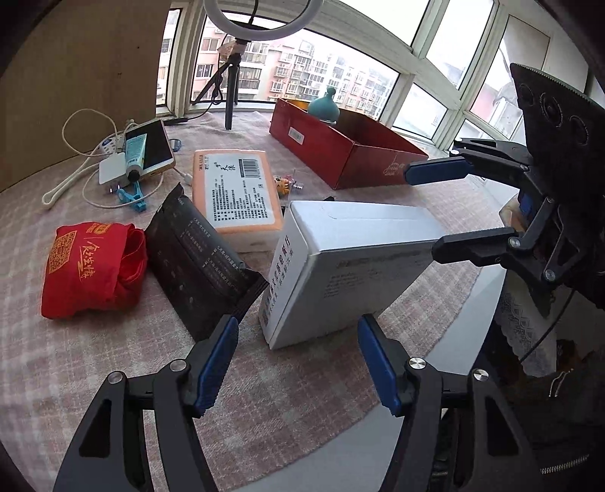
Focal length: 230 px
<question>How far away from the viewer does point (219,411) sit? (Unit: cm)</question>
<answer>13.1 centimeters.</answer>
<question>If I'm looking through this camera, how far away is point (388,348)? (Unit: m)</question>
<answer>0.086 meters.</answer>
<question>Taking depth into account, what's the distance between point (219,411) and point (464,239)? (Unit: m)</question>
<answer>0.191 meters.</answer>
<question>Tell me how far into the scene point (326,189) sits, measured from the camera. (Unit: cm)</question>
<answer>36.5 centimeters.</answer>
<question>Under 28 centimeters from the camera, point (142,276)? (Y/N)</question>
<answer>Y.</answer>
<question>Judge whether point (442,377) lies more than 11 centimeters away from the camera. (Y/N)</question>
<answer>N.</answer>
